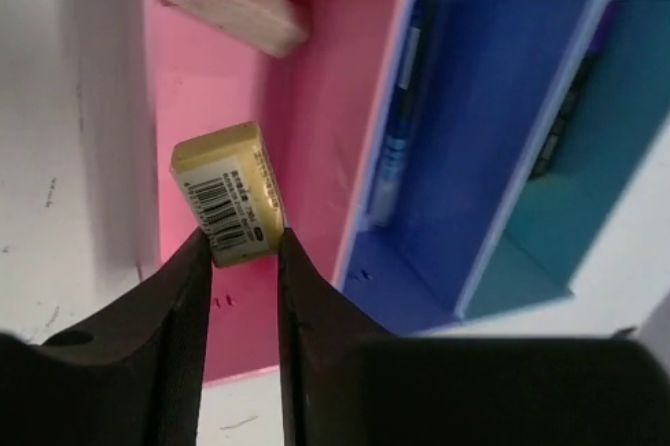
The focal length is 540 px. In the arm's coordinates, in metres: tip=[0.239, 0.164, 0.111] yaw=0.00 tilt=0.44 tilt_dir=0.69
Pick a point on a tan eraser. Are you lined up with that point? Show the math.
Tan eraser: pixel (229, 195)
Going straight down, the gripper lands at: (245, 236)
Error right in the image ≈ -0.006 m
Error up in the image ≈ 0.020 m
Image right, in the arm's axes = (cos(yaw), sin(yaw)) = (cos(0.00), sin(0.00)) = (1.000, 0.000)
Image up, in the arm's axes = (-sin(yaw), cos(yaw)) = (0.000, 1.000)
Move = error right × image right + error up × image up = -0.006 × (1.000, 0.000) + 0.020 × (0.000, 1.000) = (-0.006, 0.020) m
Target = tip + move = (0.239, 0.164) + (-0.006, 0.020) = (0.233, 0.184) m
Distance to move = √((-0.006)² + 0.020²) = 0.021 m
Lined up (within 0.02 m)? 0.021 ≥ 0.02, so no
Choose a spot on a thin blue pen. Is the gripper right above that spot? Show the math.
Thin blue pen: pixel (398, 135)
Going straight down, the gripper lands at: (245, 236)
Error right in the image ≈ 0.111 m
Error up in the image ≈ -0.040 m, after correcting for the viewing angle (in raw pixels, the point is above the landing spot)
Image right, in the arm's axes = (cos(yaw), sin(yaw)) = (cos(0.00), sin(0.00)) = (1.000, 0.000)
Image up, in the arm's axes = (-sin(yaw), cos(yaw)) = (0.000, 1.000)
Move = error right × image right + error up × image up = 0.111 × (1.000, 0.000) + (-0.040) × (0.000, 1.000) = (0.111, -0.040) m
Target = tip + move = (0.239, 0.164) + (0.111, -0.040) = (0.350, 0.124) m
Distance to move = √(0.111² + (-0.040)²) = 0.118 m
Lined up (within 0.02 m)? 0.118 ≥ 0.02, so no
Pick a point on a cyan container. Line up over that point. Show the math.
Cyan container: pixel (652, 59)
Going straight down, the gripper lands at: (245, 236)
Error right in the image ≈ 0.215 m
Error up in the image ≈ 0.004 m
Image right, in the arm's axes = (cos(yaw), sin(yaw)) = (cos(0.00), sin(0.00)) = (1.000, 0.000)
Image up, in the arm's axes = (-sin(yaw), cos(yaw)) = (0.000, 1.000)
Move = error right × image right + error up × image up = 0.215 × (1.000, 0.000) + 0.004 × (0.000, 1.000) = (0.215, 0.004) m
Target = tip + move = (0.239, 0.164) + (0.215, 0.004) = (0.454, 0.168) m
Distance to move = √(0.215² + 0.004²) = 0.215 m
Lined up before the move (within 0.02 m)? 0.215 ≥ 0.02, so no
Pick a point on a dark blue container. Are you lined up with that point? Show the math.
Dark blue container: pixel (488, 45)
Going straight down, the gripper lands at: (245, 236)
Error right in the image ≈ 0.131 m
Error up in the image ≈ 0.015 m
Image right, in the arm's axes = (cos(yaw), sin(yaw)) = (cos(0.00), sin(0.00)) = (1.000, 0.000)
Image up, in the arm's axes = (-sin(yaw), cos(yaw)) = (0.000, 1.000)
Move = error right × image right + error up × image up = 0.131 × (1.000, 0.000) + 0.015 × (0.000, 1.000) = (0.131, 0.015) m
Target = tip + move = (0.239, 0.164) + (0.131, 0.015) = (0.370, 0.179) m
Distance to move = √(0.131² + 0.015²) = 0.132 m
Lined up (within 0.02 m)? 0.132 ≥ 0.02, so no
